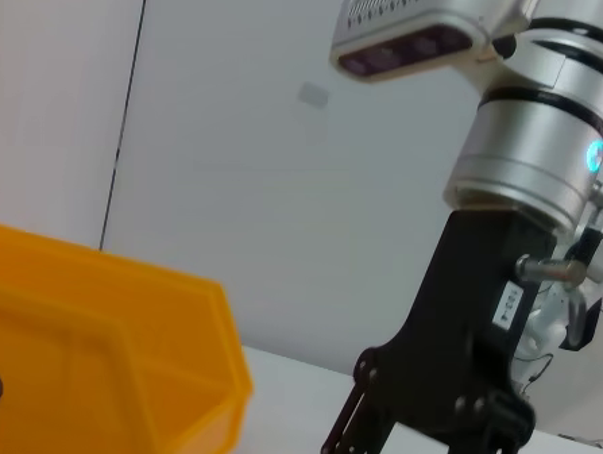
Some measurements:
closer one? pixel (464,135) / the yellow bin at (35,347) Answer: yellow bin at (35,347)
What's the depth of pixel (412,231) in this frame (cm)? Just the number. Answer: 82.0
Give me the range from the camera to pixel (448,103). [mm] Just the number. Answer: 802
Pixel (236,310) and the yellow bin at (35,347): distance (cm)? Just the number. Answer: 46.4
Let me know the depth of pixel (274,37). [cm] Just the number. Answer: 83.3
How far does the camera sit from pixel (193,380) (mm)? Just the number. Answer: 514
